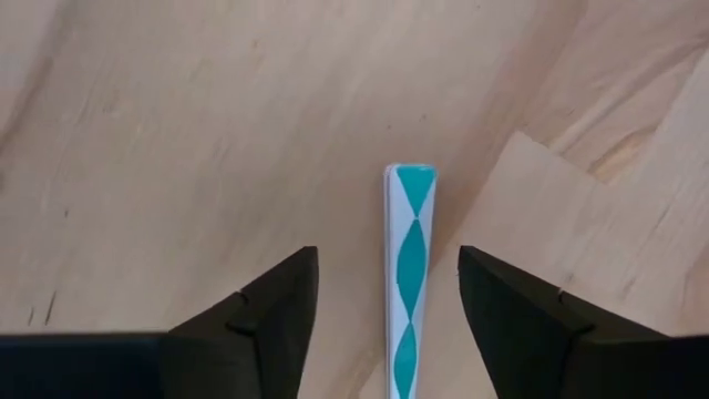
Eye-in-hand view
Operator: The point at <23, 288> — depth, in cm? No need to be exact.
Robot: 11 centimetres
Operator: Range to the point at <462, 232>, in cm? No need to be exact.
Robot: 13 centimetres
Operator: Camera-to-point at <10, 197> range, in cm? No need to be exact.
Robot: 11 centimetres
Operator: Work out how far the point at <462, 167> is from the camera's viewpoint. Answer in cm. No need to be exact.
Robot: 12 centimetres
